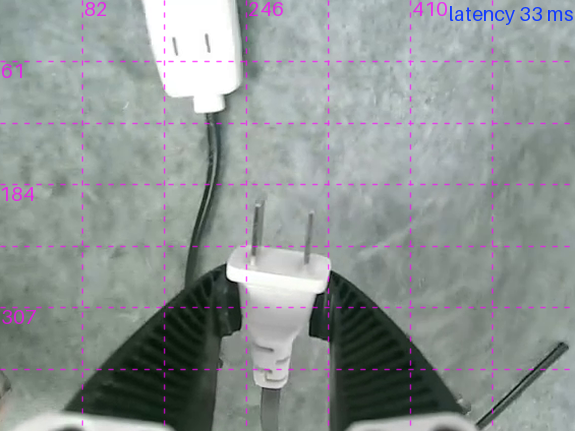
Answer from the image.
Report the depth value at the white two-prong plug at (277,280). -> About 11.5 centimetres from the camera.
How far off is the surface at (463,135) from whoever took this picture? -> About 20.8 centimetres from the camera.
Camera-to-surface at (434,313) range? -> Close to 24.7 centimetres.
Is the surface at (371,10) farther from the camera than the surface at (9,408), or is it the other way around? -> the surface at (9,408)
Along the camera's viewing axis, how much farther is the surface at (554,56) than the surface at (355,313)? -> About 8.7 centimetres.
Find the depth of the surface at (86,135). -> 19.9 centimetres, roughly.
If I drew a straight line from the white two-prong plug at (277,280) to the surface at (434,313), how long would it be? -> Close to 16.0 centimetres.
